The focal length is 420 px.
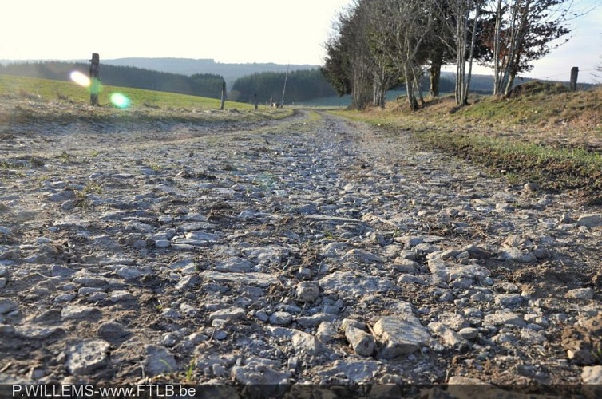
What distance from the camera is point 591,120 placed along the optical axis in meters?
12.4

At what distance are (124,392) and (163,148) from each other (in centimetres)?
777

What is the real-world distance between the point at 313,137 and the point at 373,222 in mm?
9982

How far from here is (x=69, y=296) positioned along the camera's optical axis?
2266mm

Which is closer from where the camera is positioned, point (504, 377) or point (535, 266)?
point (504, 377)

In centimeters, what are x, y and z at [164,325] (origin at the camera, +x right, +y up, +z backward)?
(-68, -63, -208)

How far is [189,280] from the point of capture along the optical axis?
2.60 m

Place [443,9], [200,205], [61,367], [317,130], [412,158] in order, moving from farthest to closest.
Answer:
1. [443,9]
2. [317,130]
3. [412,158]
4. [200,205]
5. [61,367]

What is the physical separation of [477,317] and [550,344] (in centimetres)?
36

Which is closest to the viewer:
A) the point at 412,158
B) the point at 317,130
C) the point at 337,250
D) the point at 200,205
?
the point at 337,250

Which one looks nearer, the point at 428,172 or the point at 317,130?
the point at 428,172

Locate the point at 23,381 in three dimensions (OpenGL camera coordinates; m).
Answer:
(-1.06, -0.70, -1.60)

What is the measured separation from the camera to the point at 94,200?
4.17 metres

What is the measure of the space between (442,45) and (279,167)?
30.1 meters

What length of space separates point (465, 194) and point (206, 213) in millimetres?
3251

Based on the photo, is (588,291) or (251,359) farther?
(588,291)

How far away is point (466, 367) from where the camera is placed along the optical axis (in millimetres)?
1849

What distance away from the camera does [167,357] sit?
1820mm

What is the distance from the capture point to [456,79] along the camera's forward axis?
1004 inches

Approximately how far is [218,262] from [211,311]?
69 cm

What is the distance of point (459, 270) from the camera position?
287 cm

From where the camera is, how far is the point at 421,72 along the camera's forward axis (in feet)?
112

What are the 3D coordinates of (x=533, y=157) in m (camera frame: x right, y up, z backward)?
(3.96, 0.71, -7.12)
